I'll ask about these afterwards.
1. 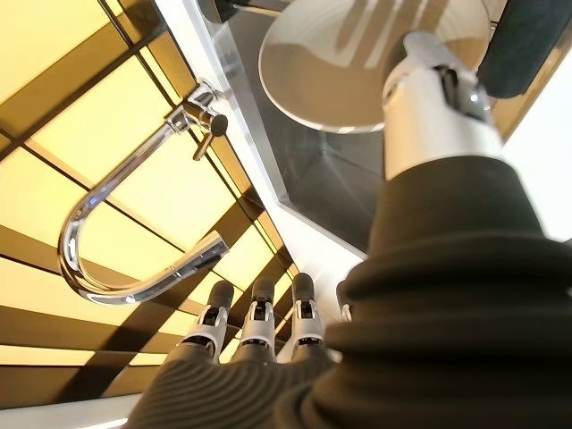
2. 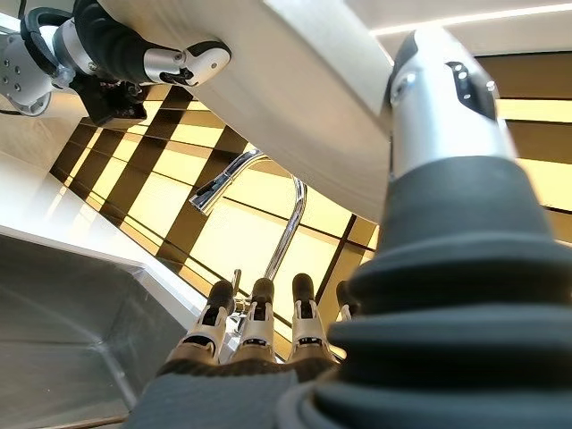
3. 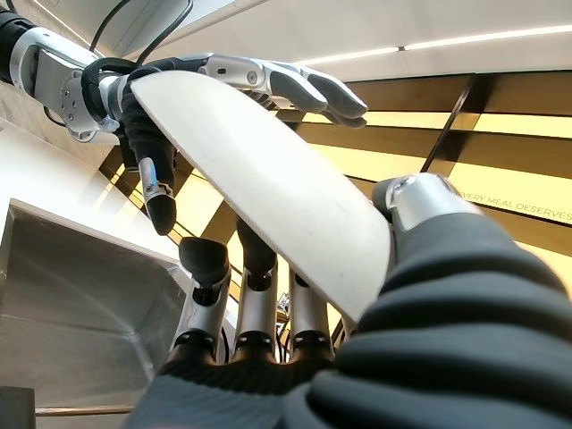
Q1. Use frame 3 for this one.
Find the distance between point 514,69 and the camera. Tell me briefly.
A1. About 19.2 inches.

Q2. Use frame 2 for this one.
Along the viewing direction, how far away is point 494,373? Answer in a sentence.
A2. It's roughly 1.6 inches from the lens.

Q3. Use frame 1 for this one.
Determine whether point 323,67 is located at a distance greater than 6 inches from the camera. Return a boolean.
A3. true

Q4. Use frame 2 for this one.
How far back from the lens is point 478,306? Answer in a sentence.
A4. Its depth is about 1.8 inches.

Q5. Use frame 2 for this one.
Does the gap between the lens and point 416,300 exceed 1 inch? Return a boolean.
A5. true

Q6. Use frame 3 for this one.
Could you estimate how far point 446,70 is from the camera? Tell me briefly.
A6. 22.0 inches.

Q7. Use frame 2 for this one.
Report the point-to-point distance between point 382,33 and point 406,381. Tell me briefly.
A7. 25.5 inches or so.

